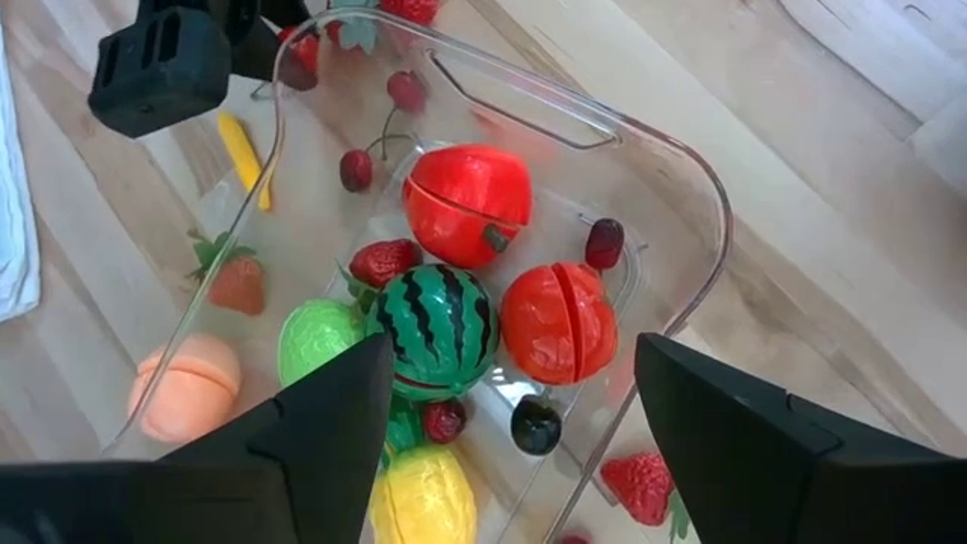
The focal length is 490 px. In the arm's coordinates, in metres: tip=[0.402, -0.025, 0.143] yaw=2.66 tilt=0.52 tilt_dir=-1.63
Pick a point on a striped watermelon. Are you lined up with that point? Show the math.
Striped watermelon: pixel (434, 328)
Spot straight below the gripper: (561, 342)
Offset right in the picture ≈ -0.051 m
Offset up in the picture ≈ 0.005 m
Picture right, in the arm's axes = (cos(yaw), sin(yaw)) = (cos(2.66), sin(2.66)) = (-0.886, 0.463)
Picture up, in the arm's axes = (-sin(yaw), cos(yaw)) = (-0.463, -0.886)
Move = offset right × picture right + offset up × picture up = -0.051 × (-0.886, 0.463) + 0.005 × (-0.463, -0.886) = (0.043, -0.028) m
Goal = tip + move = (0.402, -0.025) + (0.043, -0.028) = (0.445, -0.053) m
Distance to move = √(0.043² + (-0.028)²) = 0.051 m
Lined up (within 0.02 m)? 0.051 ≥ 0.02, so no
